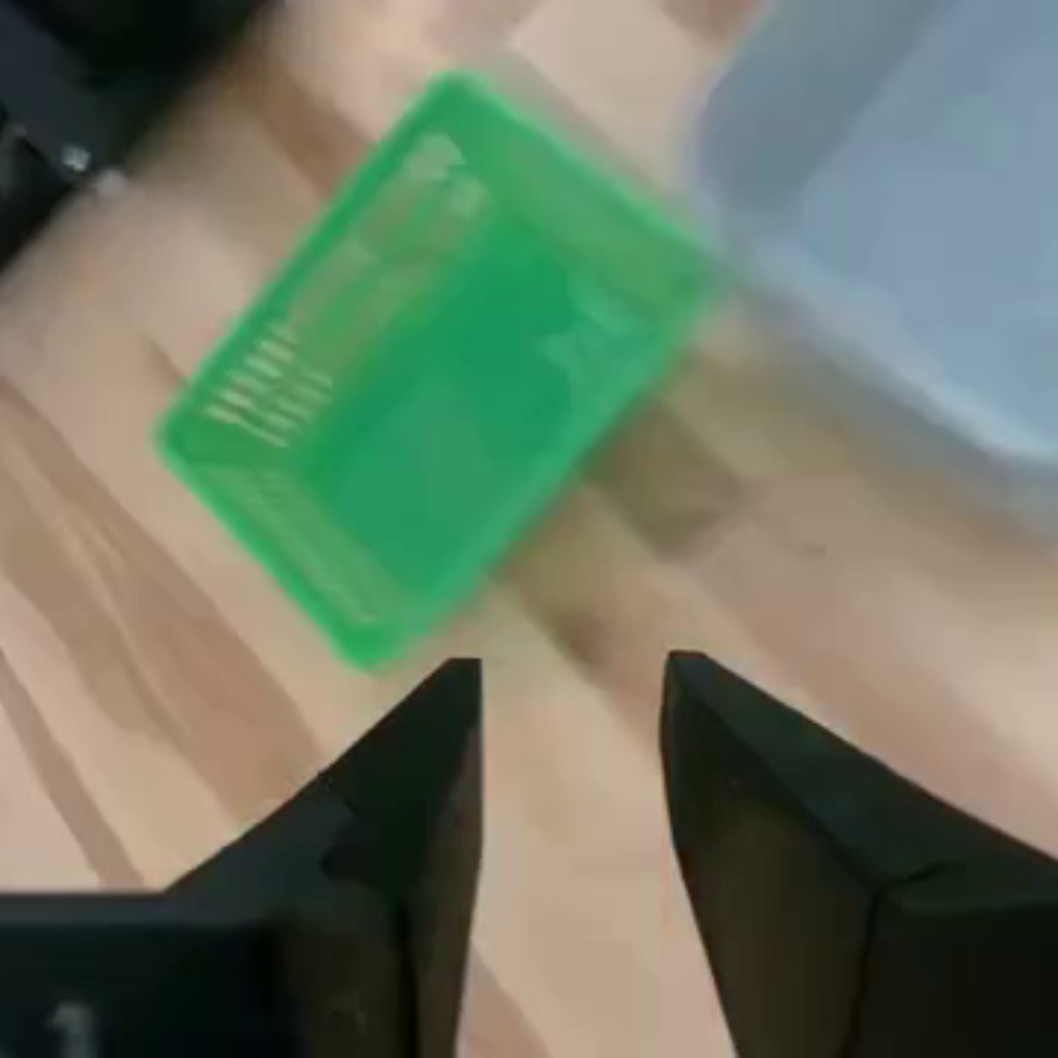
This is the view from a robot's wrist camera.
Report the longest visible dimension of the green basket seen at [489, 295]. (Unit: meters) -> Maybe 0.153 meters.
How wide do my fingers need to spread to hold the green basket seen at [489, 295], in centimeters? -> My estimate is 10.8 centimeters.
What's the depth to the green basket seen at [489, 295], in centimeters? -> Somewhere near 33.7 centimeters.
